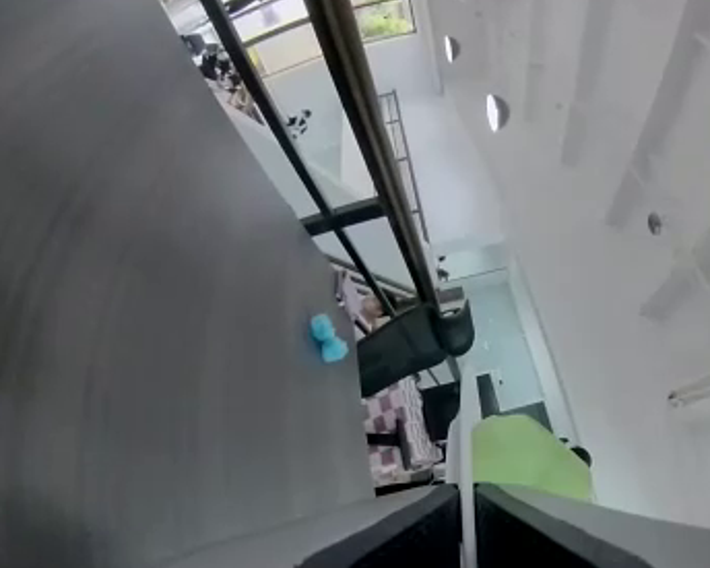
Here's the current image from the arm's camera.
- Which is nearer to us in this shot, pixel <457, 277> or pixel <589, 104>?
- pixel <589, 104>
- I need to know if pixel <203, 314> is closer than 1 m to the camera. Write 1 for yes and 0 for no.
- 1
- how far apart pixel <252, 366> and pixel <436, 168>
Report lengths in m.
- ~5.35 m
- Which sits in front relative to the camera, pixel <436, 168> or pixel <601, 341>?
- pixel <601, 341>
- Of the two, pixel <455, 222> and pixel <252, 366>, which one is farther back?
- pixel <455, 222>
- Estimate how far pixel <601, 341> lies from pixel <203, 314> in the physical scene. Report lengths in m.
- ~4.10 m
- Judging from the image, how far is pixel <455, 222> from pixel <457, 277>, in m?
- ~0.93 m
